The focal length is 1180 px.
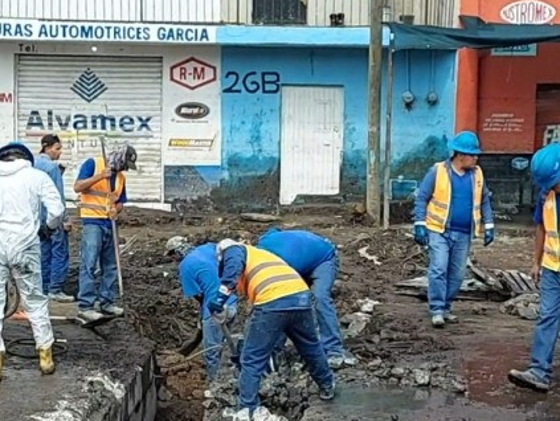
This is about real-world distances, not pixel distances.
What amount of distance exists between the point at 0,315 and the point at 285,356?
87.2 inches

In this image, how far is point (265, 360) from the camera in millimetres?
7641

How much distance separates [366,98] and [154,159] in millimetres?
4194

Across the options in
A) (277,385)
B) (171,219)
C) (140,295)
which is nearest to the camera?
(277,385)

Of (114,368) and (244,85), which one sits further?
(244,85)

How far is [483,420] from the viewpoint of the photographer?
796 centimetres

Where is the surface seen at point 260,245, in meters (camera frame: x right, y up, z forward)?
(-0.15, -0.27, 9.02)

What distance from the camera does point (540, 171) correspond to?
28.2ft

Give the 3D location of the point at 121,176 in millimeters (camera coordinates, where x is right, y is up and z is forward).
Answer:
(-1535, 326, 11353)

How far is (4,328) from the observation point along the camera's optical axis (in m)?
10.5

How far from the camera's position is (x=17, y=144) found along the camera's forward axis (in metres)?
9.18

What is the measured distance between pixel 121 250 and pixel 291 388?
745 cm

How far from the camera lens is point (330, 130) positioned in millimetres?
22495

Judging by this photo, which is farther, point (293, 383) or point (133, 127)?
point (133, 127)

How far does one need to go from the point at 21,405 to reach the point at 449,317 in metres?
4.62

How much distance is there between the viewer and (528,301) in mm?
11847

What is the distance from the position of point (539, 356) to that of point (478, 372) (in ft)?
2.43

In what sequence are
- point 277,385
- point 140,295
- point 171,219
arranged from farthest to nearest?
1. point 171,219
2. point 140,295
3. point 277,385

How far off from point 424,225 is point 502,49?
38.9 ft

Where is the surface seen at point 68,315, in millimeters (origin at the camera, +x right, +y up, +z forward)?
(-2039, -1012, 11240)

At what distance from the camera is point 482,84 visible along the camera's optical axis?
73.5 ft

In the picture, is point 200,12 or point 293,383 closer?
point 293,383

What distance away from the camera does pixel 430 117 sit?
22.3 metres
